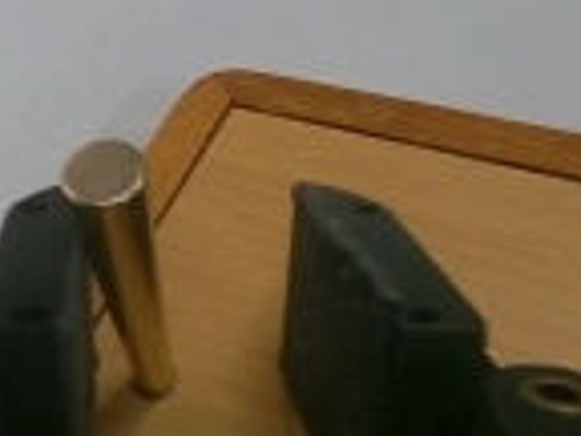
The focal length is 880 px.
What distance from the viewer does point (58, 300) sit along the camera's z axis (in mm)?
77

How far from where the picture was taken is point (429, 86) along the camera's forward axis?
0.646ft

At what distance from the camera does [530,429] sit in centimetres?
7.4

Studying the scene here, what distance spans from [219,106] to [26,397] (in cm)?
9.8

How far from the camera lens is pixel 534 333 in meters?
0.129

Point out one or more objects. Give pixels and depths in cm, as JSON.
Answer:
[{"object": "brass pin", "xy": [127, 272], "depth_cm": 9.0}]

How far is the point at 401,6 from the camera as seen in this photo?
0.683 feet

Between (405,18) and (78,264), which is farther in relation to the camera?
(405,18)

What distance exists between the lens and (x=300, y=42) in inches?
7.48

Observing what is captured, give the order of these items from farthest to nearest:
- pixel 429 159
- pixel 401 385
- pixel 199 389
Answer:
pixel 429 159 → pixel 199 389 → pixel 401 385

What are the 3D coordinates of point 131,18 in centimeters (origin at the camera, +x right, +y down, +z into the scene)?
(-3.2, -4.0, 17.7)

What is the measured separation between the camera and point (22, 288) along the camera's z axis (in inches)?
3.11

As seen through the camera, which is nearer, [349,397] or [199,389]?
[349,397]

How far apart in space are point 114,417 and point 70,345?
3.3 cm

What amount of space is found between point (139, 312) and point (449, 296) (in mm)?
33

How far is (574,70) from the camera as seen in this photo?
21.8 centimetres

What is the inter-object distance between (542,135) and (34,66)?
0.092 m

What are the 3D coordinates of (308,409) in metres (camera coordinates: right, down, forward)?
(0.002, 0.022, 0.101)
